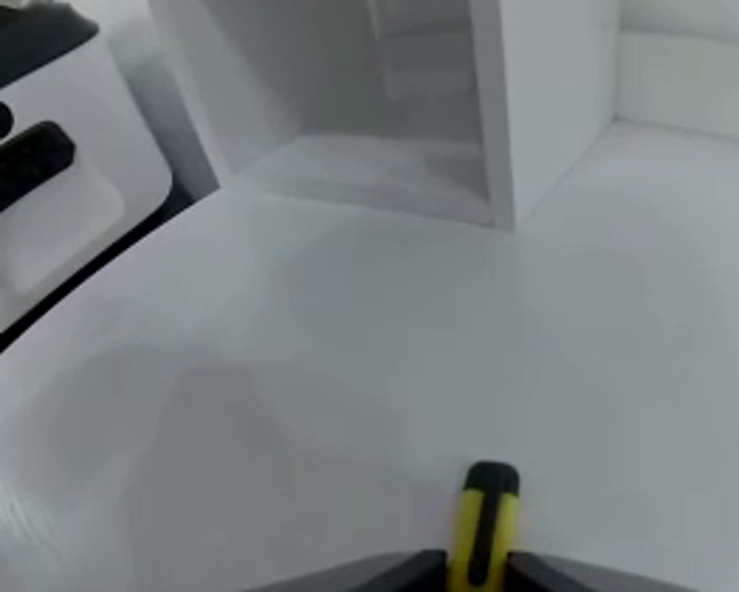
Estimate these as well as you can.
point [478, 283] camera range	202 mm
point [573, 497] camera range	109 mm
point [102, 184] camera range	659 mm
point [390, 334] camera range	190 mm
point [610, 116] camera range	330 mm
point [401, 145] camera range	348 mm
